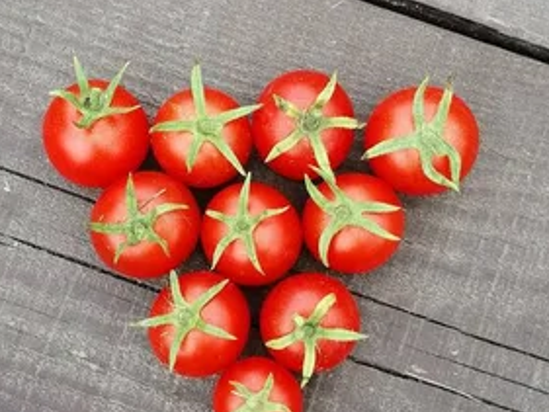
Query: For the green calyx at 426,139, is its width over 50 millimetres?
Result: no
Query: Ignore everything else; how wide is the red cherry tomato at 94,129, in mm?
Result: It measures about 28 millimetres.
Query: Give the depth of the green calyx at 426,139 relative to the camera. Measure in mm.
Result: Depth: 450 millimetres.
Query: How far do you reckon the green calyx at 426,139 is from the red cherry tomato at 94,129, in mm?
Result: Roughly 88 millimetres in a straight line.
